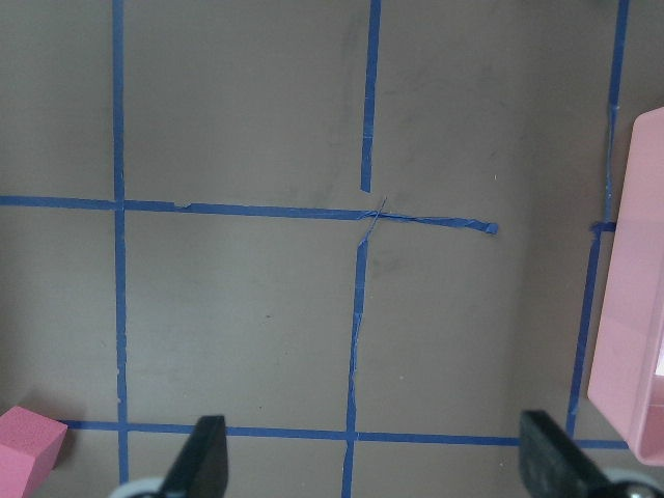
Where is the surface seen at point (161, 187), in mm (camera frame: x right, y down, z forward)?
(-169, -63, 474)

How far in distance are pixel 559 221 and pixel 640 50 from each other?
17.8 cm

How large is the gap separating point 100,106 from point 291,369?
32.1 centimetres

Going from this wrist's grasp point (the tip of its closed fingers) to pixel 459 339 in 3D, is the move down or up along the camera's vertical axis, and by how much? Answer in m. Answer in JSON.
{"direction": "down", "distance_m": 0.034}

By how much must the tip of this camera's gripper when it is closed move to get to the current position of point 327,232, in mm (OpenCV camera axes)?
(-18, -76, 320)

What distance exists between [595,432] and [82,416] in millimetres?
542

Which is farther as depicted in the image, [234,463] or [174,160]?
[234,463]

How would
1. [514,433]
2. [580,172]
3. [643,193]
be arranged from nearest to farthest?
[643,193] < [580,172] < [514,433]

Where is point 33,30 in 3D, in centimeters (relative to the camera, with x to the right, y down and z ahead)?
(-28.4, -20.9, 45.3)

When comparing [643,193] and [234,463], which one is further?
[234,463]

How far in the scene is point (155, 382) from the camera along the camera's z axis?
19.72 inches

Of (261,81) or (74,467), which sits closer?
(261,81)

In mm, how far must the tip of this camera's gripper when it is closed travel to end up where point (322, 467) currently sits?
395

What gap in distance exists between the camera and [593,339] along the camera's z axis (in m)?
0.497

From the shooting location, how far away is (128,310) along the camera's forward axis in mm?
491

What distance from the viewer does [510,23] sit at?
45.4 cm

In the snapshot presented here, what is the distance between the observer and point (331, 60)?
1.503ft

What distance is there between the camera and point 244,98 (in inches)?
18.21

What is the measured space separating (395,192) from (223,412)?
289 millimetres

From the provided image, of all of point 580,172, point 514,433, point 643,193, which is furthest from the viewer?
point 514,433

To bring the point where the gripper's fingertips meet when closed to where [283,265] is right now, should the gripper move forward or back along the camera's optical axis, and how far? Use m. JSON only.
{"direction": "forward", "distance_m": 0.325}

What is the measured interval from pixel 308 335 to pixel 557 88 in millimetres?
344

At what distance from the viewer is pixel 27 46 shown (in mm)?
455

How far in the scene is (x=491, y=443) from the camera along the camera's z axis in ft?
1.679

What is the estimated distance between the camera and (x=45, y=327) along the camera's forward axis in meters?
0.493

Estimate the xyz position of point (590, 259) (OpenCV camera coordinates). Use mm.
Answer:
(260, 9, 486)

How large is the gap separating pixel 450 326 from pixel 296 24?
1.090 feet
